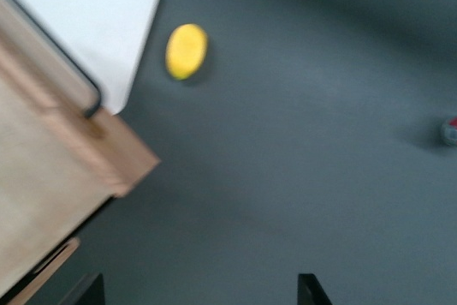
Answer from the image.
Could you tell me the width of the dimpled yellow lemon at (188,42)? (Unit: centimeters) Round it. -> 6 centimeters
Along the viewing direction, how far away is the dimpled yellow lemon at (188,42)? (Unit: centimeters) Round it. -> 50 centimeters
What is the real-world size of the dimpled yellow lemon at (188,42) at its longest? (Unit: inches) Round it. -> 3 inches
